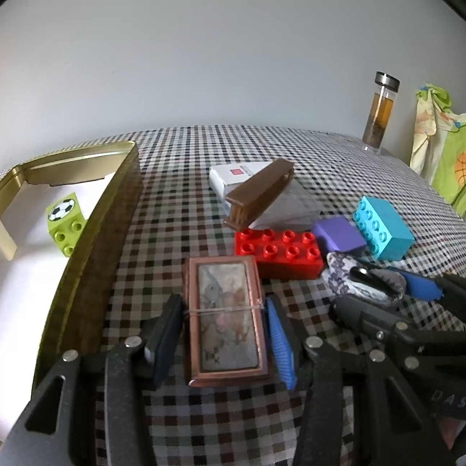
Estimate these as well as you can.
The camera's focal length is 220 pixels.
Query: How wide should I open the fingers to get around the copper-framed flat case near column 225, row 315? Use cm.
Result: about 3.7 centimeters
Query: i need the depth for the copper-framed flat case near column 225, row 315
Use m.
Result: about 0.106 meters
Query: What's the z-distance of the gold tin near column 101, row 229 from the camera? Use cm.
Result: about 12.3 centimeters
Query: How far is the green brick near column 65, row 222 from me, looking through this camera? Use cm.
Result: about 12.9 centimeters
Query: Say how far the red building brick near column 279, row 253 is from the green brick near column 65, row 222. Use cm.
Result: about 15.4 centimeters
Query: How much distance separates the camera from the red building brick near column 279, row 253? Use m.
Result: about 0.144 meters
